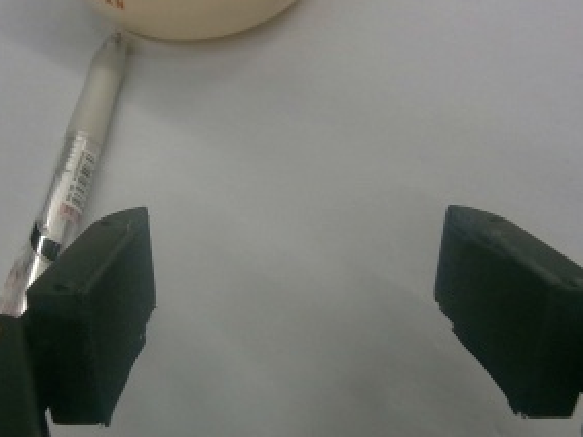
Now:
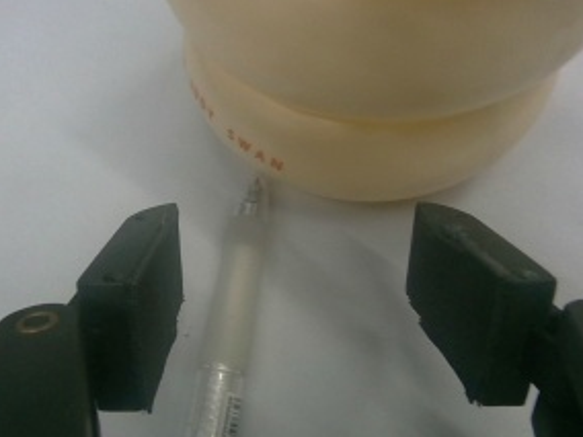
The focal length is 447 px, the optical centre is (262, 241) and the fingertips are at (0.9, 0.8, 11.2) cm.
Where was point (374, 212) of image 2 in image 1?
[211, 51]
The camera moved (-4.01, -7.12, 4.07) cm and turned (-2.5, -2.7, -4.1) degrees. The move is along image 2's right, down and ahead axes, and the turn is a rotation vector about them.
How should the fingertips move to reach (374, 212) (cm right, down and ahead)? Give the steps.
Match in image 1: (211, 51)
Lens distortion: small
Corrected for the turn = (211, 51) rotated by (2.5, 2.7, 4.1) degrees = (246, 26)
Disparity in y = 26 - 212 = -186 px
Pixels from centre = 26 - 241 = -215 px
Depth = (focal length · move down - pixels from centre · move ahead) / disparity = (447 · (-7.12) - (-215) · 4.07) / (-186) = (-3182.64 - (-875.05)) / (-186) = -2307.59 / (-186) = 12.4 cm
Right of the camera = (x - centre x) · depth / focal length = (374 - 262) · 12.4 / 447 = 3.1 cm
Down from the camera = (y - centre y) · depth / focal length = (212 - 241) · 12.4 / 447 = -0.8 cm
Offset = (right, down, depth) - fingertips = (3.1, -0.8, 12.4) - (0.9, 0.8, 11.2) = (2.2, -1.6, 1.2) cm
Between the fingers? no
